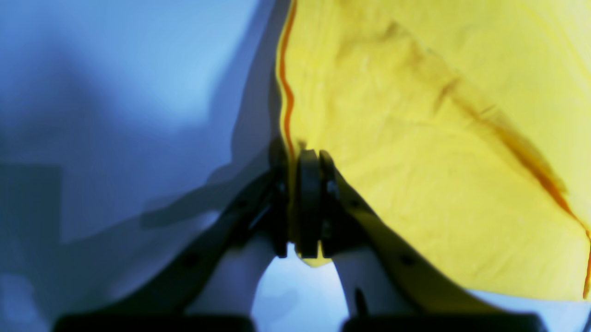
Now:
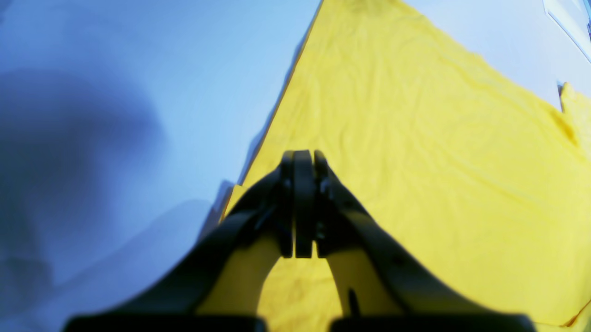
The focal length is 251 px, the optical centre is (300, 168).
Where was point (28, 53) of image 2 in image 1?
out of view
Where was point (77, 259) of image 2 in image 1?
out of view
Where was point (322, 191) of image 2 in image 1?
on the gripper
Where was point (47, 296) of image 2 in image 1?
out of view
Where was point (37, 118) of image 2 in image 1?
out of view
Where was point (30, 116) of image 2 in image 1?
out of view
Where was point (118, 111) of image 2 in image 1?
out of view
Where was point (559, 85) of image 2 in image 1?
out of view
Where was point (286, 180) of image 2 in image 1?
on the gripper
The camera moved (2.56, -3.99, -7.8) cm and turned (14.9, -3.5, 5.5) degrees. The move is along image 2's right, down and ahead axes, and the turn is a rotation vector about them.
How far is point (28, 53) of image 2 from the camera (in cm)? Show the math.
Same point in image 1: out of view, so can't triangulate
Estimated depth: about 17.9 cm
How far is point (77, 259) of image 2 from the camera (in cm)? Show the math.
Same point in image 1: out of view, so can't triangulate
Estimated depth: about 16.3 cm
